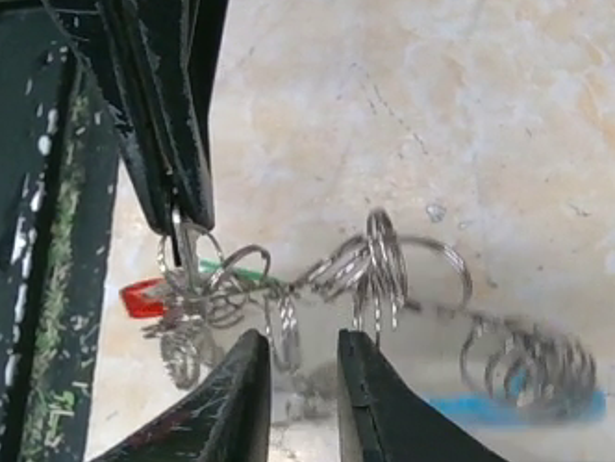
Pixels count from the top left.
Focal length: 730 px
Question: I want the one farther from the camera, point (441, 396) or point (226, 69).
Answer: point (226, 69)

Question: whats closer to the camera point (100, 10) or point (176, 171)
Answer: point (100, 10)

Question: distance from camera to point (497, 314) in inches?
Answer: 12.5 in

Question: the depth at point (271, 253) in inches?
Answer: 13.7 in

